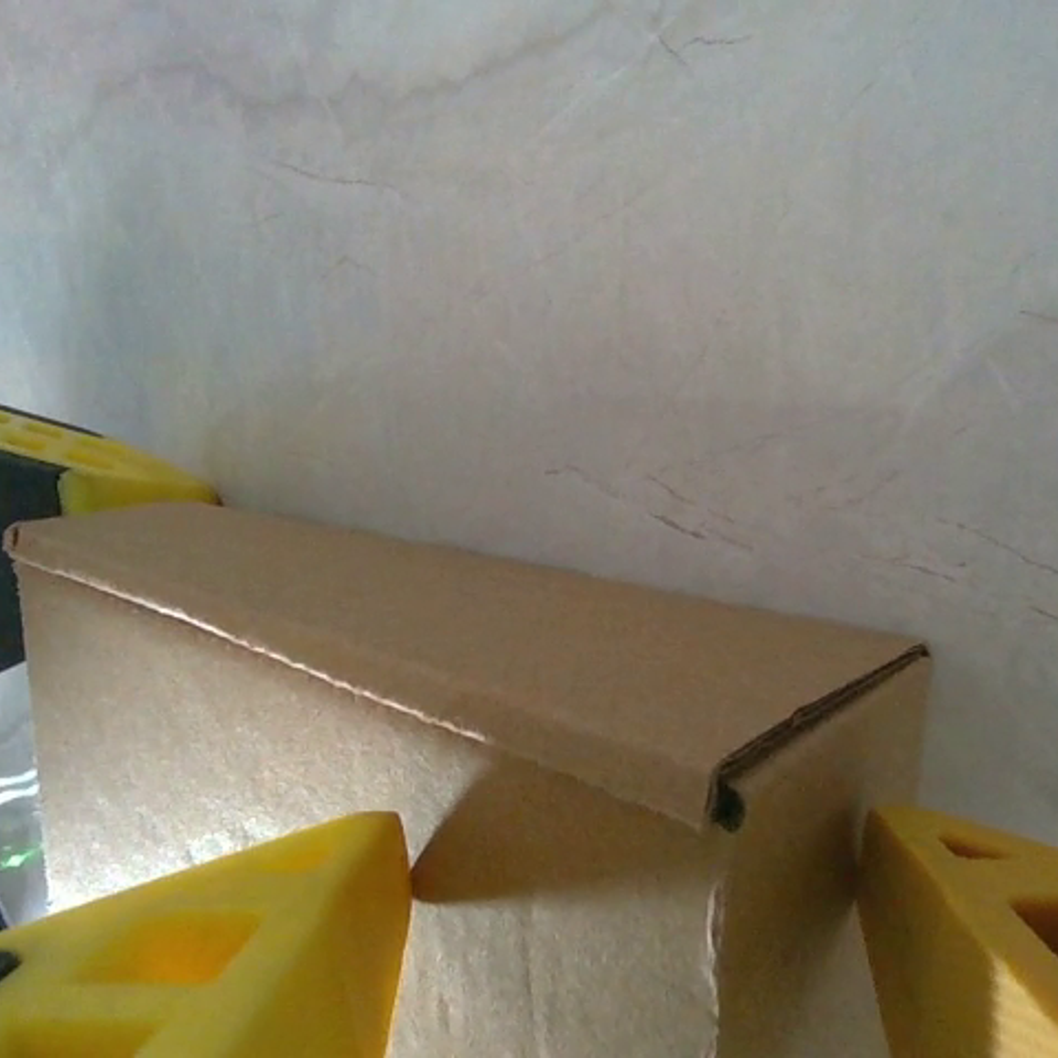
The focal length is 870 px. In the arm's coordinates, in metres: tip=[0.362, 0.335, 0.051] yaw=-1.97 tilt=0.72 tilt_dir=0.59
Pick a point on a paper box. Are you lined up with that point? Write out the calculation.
Paper box: at (474, 662)
Going straight down, the gripper lands at: (631, 858)
Error right in the image ~ -0.018 m
Error up in the image ~ 0.020 m
Image right, in the arm's axes = (cos(yaw), sin(yaw)) = (cos(-1.97), sin(-1.97)) = (-0.389, -0.921)
Image up, in the arm's axes = (-sin(yaw), cos(yaw)) = (0.921, -0.389)
Move = error right * image right + error up * image up = -0.018 * (-0.389, -0.921) + 0.020 * (0.921, -0.389) = (0.025, 0.009) m
Target = tip + move = (0.362, 0.335) + (0.025, 0.009) = (0.387, 0.344) m
Distance to move = sqrt(0.025**2 + 0.009**2) = 0.027 m
Lined up (within 0.02 m)? 0.027 >= 0.02, so no
